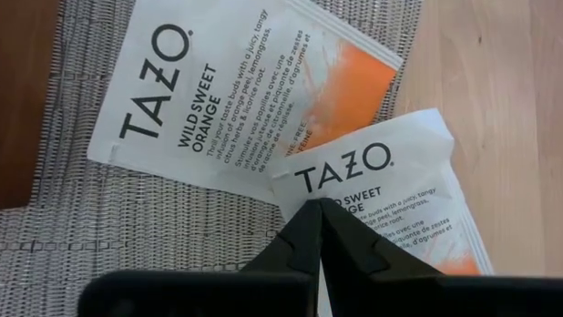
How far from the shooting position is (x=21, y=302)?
89 millimetres

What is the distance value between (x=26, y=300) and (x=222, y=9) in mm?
109

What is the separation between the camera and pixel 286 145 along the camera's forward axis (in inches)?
4.00

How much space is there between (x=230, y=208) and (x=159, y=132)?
0.03 m

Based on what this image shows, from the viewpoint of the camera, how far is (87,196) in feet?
0.29

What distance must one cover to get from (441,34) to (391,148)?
47 mm

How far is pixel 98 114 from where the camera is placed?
8.8 cm

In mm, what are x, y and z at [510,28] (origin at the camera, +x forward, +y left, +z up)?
(112, -87, 50)

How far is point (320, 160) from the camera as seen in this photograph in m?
0.10

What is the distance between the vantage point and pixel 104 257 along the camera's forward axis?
0.09m

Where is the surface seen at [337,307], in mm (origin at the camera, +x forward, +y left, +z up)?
(71, -14, -36)

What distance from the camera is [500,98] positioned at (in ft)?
0.37

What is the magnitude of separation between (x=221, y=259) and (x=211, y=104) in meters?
0.05

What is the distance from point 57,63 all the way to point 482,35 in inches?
5.81

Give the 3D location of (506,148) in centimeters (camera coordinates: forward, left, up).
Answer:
(11.2, -8.6, 0.4)

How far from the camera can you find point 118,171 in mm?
90

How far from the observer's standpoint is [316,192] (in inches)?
4.03
